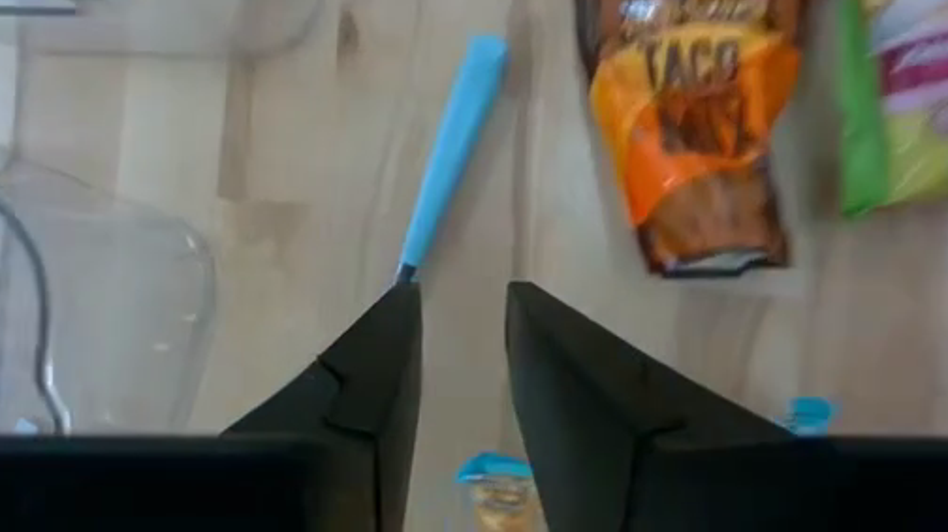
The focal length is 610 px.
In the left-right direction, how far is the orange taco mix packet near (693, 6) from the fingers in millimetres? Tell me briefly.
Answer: Maybe 90 millimeters right.
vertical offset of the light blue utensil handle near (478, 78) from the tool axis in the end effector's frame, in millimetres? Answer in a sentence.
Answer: You'd move 21 millimeters up.
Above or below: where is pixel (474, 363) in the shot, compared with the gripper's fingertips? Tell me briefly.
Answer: In the shot, pixel (474, 363) is below the gripper's fingertips.
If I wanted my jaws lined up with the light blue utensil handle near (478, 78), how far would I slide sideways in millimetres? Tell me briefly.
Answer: Approximately 14 millimeters right.
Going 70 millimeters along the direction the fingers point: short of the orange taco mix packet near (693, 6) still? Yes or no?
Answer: yes
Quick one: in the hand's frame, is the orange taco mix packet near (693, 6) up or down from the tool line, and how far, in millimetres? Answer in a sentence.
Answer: It's 46 millimeters up.
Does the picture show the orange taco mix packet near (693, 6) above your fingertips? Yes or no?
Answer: Yes.
